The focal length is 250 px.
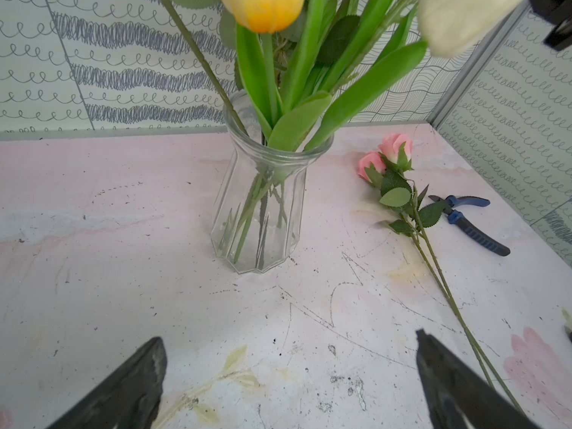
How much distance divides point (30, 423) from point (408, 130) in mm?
742

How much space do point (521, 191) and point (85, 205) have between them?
0.834 metres

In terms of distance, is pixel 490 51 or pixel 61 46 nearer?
pixel 61 46

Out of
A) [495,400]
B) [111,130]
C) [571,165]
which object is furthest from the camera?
[571,165]

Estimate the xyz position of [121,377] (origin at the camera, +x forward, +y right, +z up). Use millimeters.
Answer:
(76, -47, -44)

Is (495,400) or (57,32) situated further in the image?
(57,32)

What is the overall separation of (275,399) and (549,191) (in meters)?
0.676

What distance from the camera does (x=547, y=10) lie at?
153 mm

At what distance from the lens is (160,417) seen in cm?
22.7

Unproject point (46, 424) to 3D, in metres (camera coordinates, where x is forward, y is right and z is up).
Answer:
(0.210, -0.189, -0.155)

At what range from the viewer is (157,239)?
31.7 cm

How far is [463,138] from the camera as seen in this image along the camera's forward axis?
674 mm

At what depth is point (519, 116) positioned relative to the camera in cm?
55.8

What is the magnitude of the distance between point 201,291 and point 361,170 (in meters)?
0.331

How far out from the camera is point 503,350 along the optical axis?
1.114ft

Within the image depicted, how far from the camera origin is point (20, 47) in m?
0.309

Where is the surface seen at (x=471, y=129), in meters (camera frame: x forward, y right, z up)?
(0.652, 0.487, 0.209)

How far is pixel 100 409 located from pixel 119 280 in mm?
253

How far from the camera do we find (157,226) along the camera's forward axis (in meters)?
0.326

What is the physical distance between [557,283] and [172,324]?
616 mm

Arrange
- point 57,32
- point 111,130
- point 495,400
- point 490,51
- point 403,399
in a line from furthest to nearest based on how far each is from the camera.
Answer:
point 490,51 > point 111,130 > point 57,32 > point 403,399 > point 495,400

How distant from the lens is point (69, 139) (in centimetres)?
37.1

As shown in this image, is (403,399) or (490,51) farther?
(490,51)
